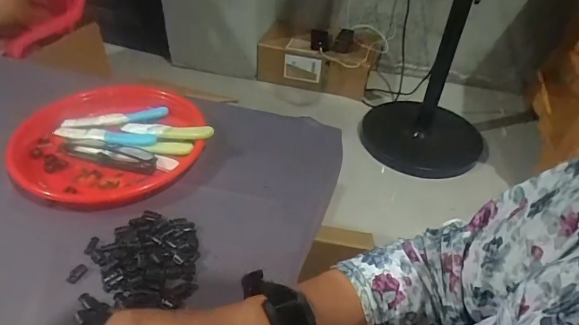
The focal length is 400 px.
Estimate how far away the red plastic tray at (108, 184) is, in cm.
57.4
